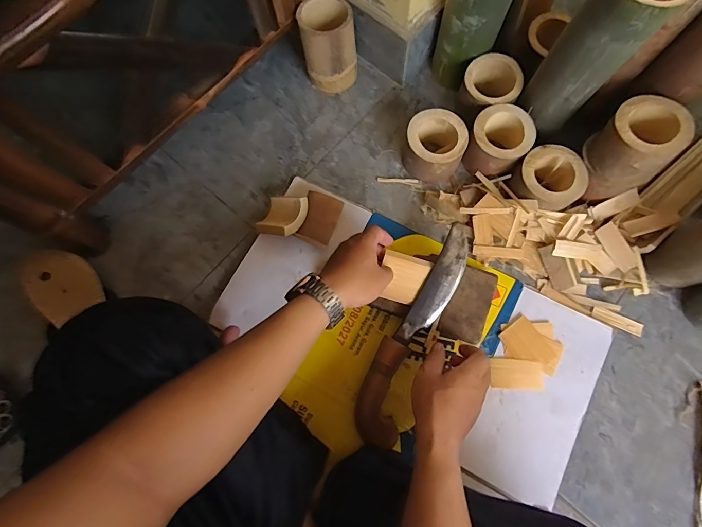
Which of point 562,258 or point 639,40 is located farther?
point 562,258

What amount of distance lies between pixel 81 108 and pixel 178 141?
203 mm

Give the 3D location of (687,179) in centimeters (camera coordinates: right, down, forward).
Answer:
(53.0, -13.2, 61.6)

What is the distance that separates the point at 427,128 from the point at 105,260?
550 millimetres

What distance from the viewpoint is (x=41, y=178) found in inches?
18.72

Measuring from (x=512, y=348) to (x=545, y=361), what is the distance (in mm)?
48

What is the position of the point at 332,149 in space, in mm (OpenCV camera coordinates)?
(-32, -196, 674)

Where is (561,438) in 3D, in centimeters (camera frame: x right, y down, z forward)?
(28.7, 23.9, 53.5)

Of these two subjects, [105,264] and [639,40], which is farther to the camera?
[105,264]

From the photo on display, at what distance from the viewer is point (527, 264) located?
599mm

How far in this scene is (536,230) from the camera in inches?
23.23

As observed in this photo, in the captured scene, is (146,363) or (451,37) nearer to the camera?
(146,363)

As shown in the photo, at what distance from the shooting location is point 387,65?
2.242 feet

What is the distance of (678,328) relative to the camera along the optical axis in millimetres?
573

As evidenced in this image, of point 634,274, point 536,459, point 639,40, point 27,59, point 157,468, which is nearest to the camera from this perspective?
point 157,468

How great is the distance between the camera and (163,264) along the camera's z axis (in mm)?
623

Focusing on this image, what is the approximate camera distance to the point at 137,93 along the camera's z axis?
0.518m

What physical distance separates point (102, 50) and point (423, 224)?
0.477 m

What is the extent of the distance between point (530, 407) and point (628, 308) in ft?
0.711

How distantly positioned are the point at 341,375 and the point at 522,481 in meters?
0.277

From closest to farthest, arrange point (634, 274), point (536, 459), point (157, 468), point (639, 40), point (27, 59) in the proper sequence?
1. point (157, 468)
2. point (27, 59)
3. point (639, 40)
4. point (536, 459)
5. point (634, 274)

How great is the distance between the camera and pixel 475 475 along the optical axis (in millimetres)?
524

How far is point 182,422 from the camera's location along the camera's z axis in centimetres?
31.6
